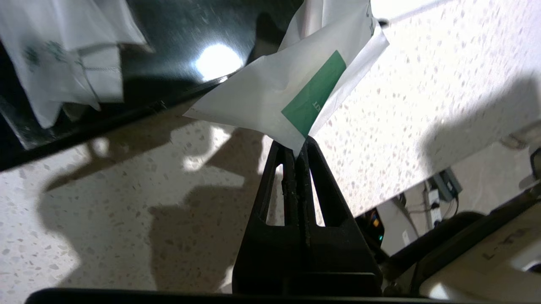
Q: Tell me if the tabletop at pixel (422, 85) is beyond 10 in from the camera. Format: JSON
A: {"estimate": false}
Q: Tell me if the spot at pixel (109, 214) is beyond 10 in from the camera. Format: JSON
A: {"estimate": false}
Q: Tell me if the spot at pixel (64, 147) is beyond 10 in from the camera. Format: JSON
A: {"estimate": false}
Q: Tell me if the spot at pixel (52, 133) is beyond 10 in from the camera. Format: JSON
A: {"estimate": false}
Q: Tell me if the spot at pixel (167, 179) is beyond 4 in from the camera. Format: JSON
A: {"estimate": true}
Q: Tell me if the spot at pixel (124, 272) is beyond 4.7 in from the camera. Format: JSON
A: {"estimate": true}
